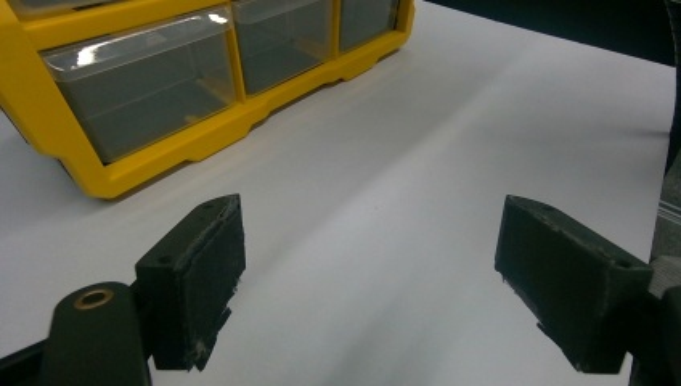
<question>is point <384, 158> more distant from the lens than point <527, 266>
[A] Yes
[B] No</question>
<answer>A</answer>
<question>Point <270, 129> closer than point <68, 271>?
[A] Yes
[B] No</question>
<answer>B</answer>
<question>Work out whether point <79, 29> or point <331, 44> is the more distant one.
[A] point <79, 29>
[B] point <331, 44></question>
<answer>B</answer>
